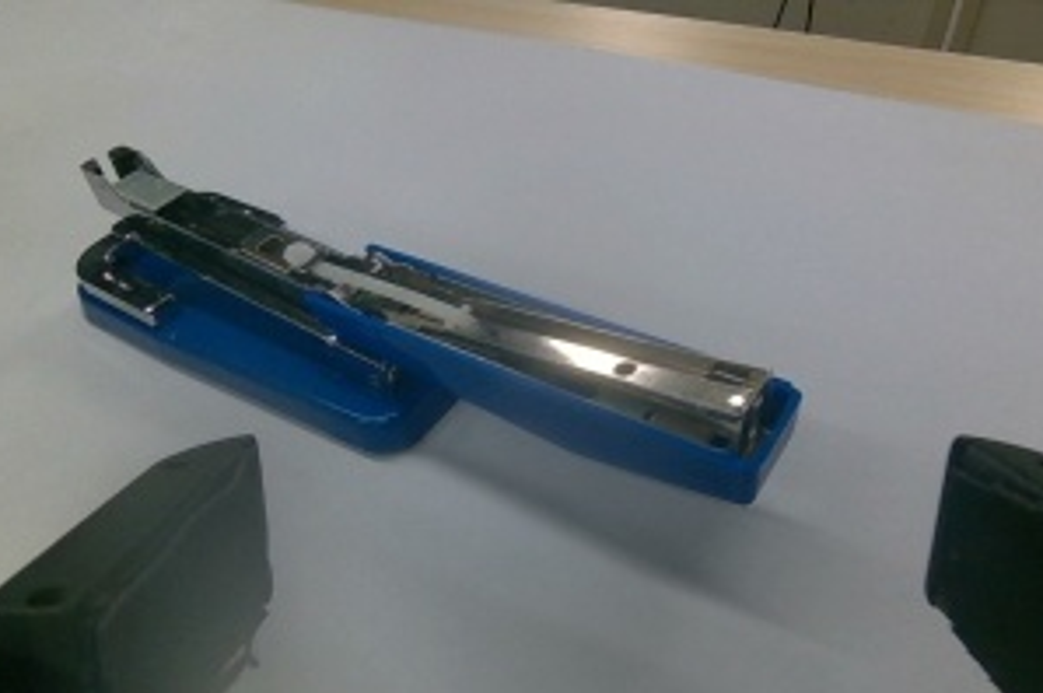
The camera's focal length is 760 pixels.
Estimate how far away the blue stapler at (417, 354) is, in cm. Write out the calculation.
Actual size ≈ 4.5 cm
Endpoints: (385, 450), (447, 271)
Size in pixels = √((447 - 385)² + (450 - 271)²) = 189 px
Distance = focal length × actual size / size in pixels = 760 × 4.5 / 189 = 18.1 cm
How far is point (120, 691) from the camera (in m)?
0.06
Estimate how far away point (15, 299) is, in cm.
24.8
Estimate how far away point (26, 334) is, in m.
0.23
